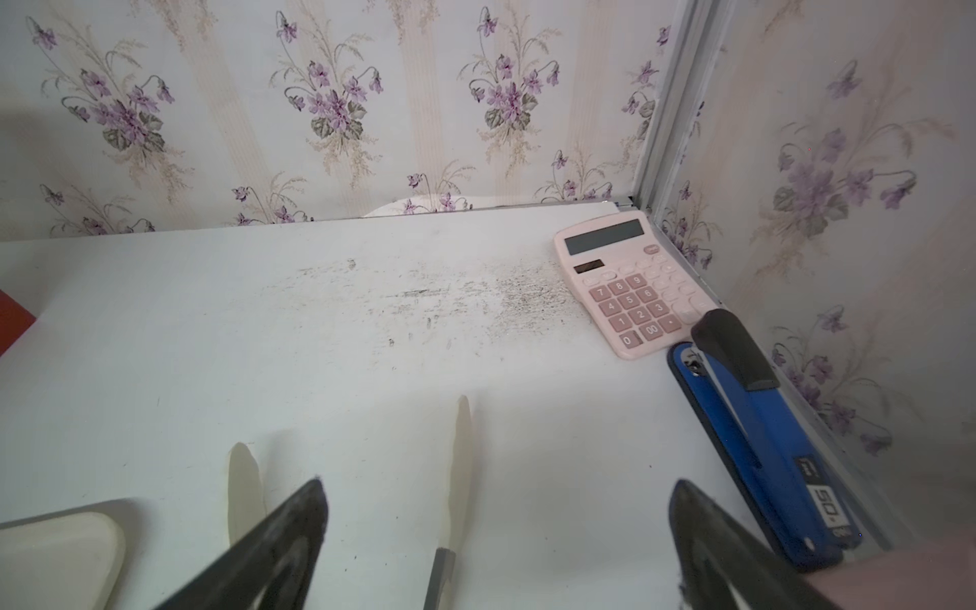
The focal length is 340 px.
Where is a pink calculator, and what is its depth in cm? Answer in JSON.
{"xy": [642, 297], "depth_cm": 33.6}
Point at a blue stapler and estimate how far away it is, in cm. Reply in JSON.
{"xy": [720, 367], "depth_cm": 25.4}
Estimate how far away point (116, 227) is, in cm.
48.0
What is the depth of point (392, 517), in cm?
22.3
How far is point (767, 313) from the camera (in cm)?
37.3
